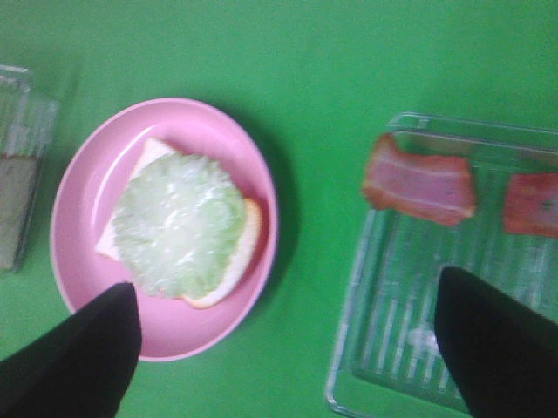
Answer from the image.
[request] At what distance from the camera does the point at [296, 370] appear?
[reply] It's roughly 34.2 centimeters from the lens.
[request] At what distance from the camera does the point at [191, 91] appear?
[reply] It's roughly 38.7 centimeters from the lens.
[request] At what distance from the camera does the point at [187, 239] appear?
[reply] It's roughly 34.3 centimeters from the lens.
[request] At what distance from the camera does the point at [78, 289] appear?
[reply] It's roughly 37.1 centimeters from the lens.
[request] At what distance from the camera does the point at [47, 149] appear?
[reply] It's roughly 43.0 centimeters from the lens.
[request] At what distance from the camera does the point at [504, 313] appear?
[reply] It's roughly 9.5 centimeters from the lens.
